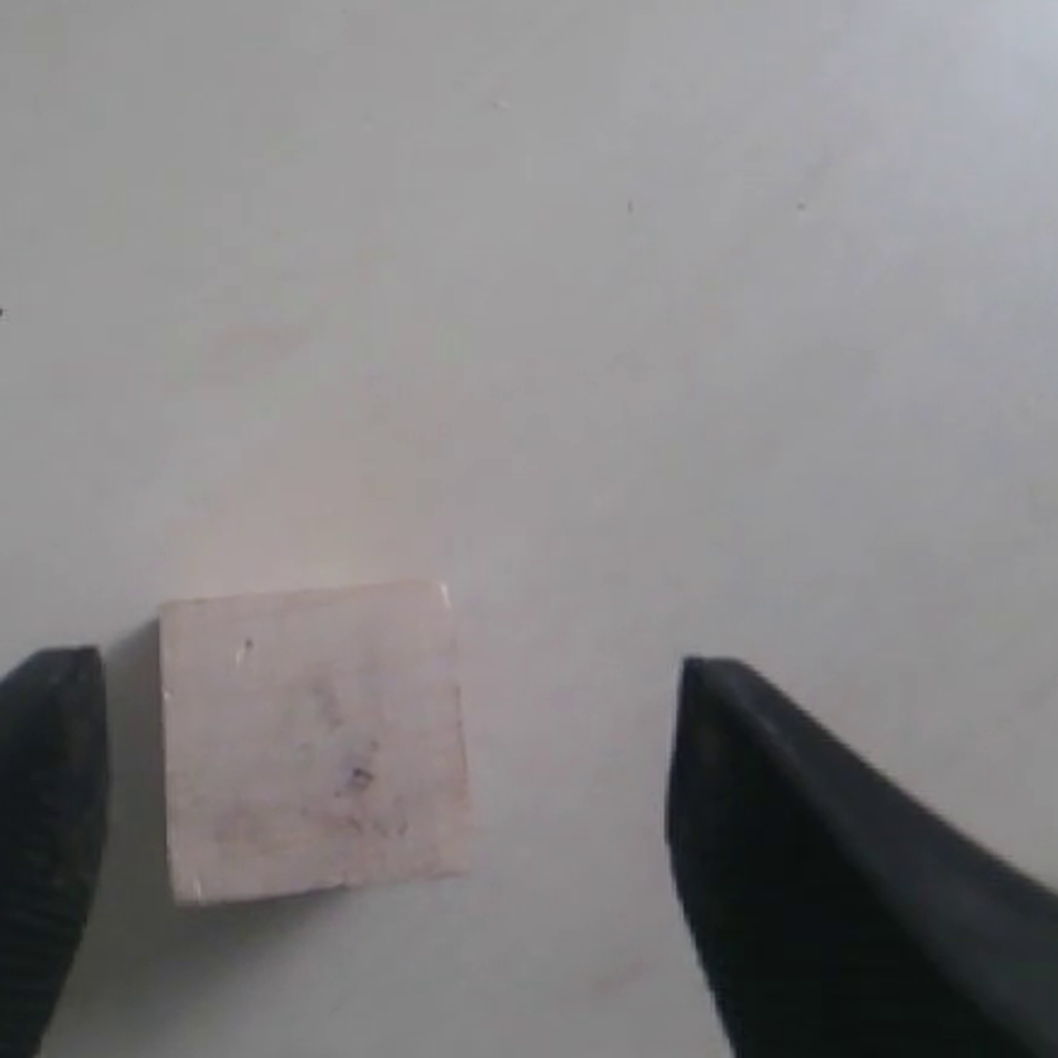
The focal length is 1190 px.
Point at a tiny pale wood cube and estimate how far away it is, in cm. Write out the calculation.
Location: (312, 701)
Opposite edges: (300, 593), (324, 887)
Size in pixels = √((324 - 300)² + (887 - 593)²) = 295 px
Actual size ≈ 3.7 cm
Distance from the camera = focal length × actual size / size in pixels = 1190 × 3.7 / 295 = 14.9 cm
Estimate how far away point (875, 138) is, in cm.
23.9
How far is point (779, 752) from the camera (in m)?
0.10
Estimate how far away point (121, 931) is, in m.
0.19
